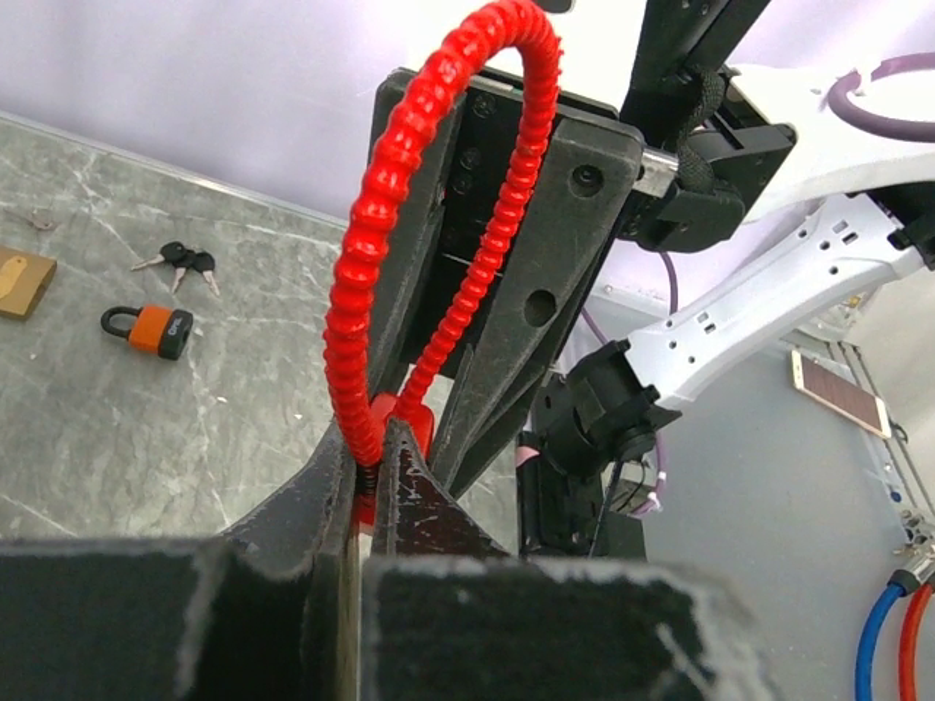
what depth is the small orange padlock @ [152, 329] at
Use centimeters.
54.0
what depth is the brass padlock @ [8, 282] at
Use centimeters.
52.4
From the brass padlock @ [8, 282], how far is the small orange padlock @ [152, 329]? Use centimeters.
12.3
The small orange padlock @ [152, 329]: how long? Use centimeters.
7.7
